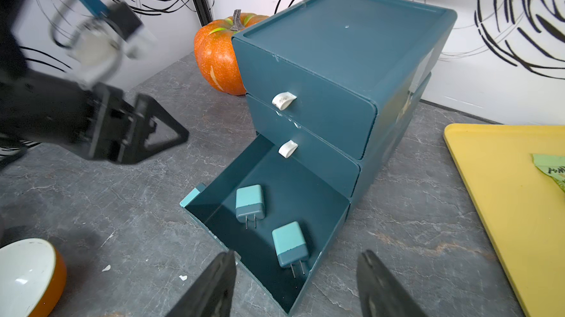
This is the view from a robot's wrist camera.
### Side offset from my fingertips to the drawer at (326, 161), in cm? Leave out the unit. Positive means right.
3.6

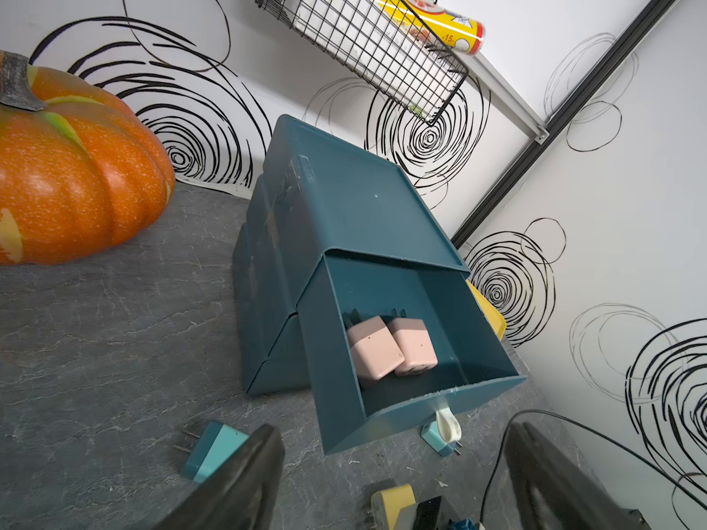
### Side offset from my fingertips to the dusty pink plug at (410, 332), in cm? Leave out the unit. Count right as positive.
1.6

